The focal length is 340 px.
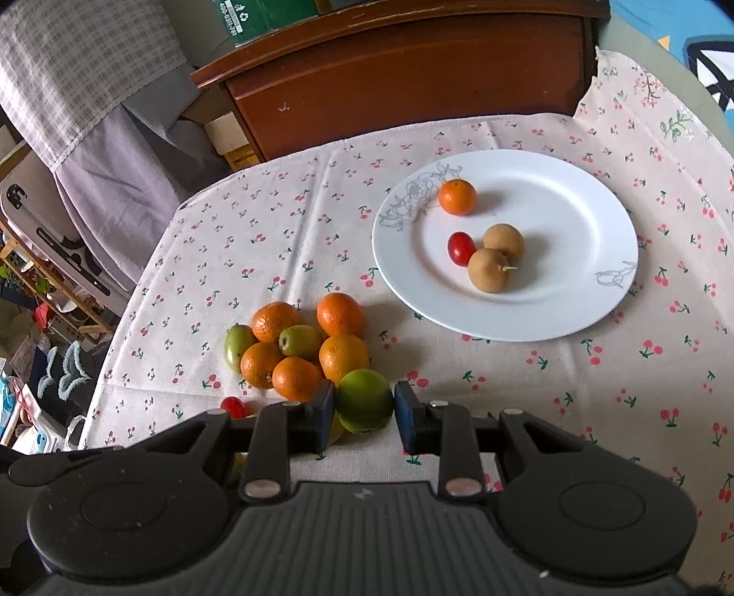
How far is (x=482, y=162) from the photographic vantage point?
284 millimetres

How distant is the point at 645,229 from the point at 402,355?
22.8 centimetres

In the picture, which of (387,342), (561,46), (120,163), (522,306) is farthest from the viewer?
(120,163)

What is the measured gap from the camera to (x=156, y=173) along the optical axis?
0.502m

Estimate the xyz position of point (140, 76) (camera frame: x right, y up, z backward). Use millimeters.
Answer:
(-399, 417, -409)

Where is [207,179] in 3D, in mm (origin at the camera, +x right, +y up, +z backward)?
(-302, 251, -587)

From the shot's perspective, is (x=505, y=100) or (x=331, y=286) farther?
(x=505, y=100)

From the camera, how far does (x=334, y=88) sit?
1.116 ft

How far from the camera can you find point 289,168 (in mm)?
399

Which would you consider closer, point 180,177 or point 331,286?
point 331,286

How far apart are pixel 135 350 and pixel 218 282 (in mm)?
116

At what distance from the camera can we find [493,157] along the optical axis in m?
0.282

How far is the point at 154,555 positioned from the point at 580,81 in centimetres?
48.2

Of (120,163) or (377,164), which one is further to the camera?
(120,163)

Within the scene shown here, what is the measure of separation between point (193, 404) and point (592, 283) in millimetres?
298

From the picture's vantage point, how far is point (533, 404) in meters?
0.166

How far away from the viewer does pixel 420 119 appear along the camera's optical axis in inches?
14.35

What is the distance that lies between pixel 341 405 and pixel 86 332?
3.754ft

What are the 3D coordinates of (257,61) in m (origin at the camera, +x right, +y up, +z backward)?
(-0.119, 0.279, -0.299)

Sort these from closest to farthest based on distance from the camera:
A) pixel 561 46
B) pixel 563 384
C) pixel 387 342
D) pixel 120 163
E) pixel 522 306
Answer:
pixel 563 384 < pixel 522 306 < pixel 387 342 < pixel 561 46 < pixel 120 163

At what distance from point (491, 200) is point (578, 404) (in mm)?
178

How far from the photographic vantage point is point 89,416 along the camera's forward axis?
0.254 m

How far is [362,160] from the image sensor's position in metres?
0.357
